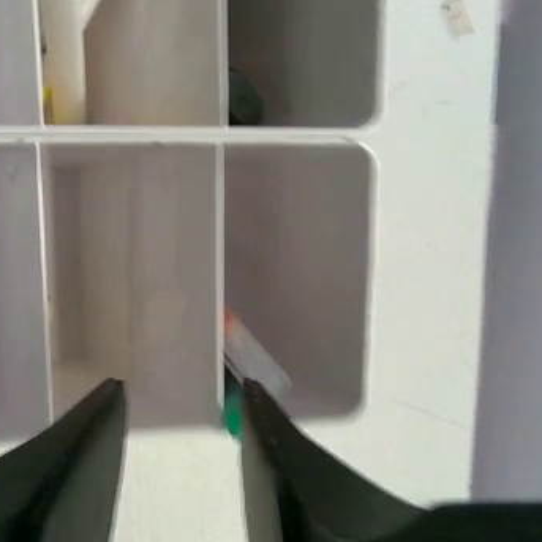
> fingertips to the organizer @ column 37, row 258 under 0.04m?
no
